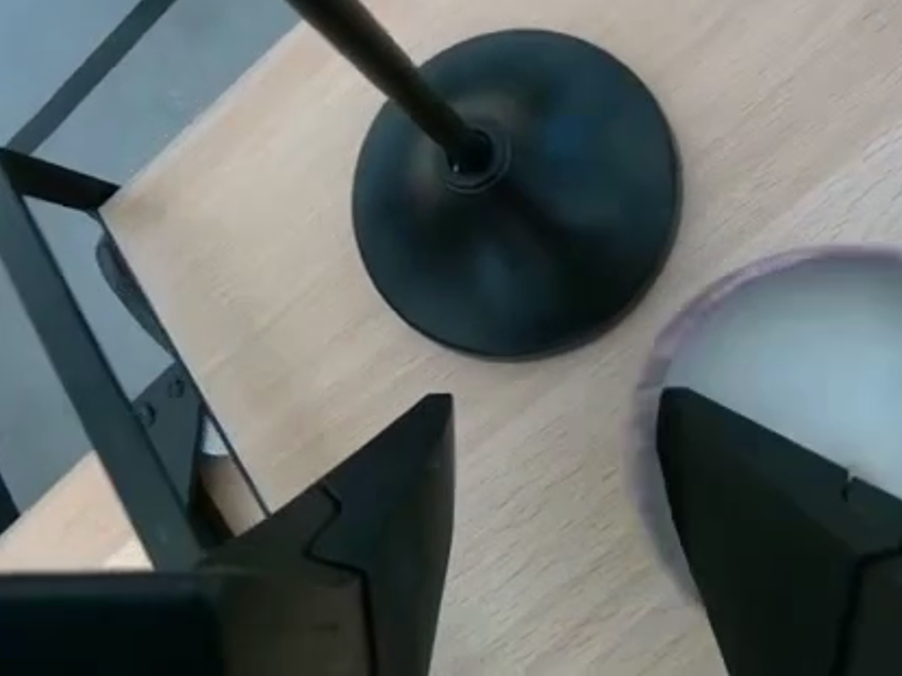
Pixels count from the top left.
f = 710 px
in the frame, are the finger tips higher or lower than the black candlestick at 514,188 lower
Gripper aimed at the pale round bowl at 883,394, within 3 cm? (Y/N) N
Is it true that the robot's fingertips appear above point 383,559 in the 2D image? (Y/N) Y
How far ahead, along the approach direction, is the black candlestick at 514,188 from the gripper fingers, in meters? 0.028 m
